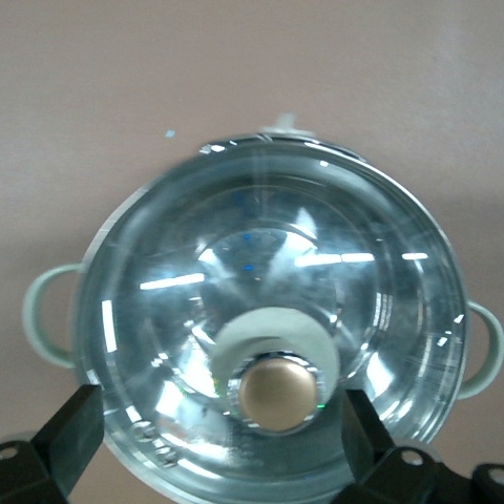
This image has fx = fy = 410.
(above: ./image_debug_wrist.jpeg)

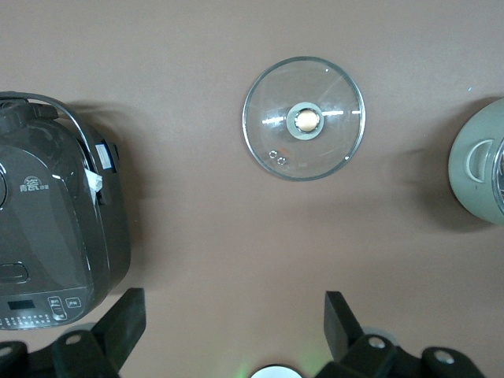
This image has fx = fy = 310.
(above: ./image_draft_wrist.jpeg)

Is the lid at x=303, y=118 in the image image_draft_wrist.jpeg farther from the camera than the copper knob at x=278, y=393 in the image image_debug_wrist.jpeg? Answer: Yes
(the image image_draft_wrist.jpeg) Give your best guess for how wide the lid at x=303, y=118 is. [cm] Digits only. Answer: 24.1
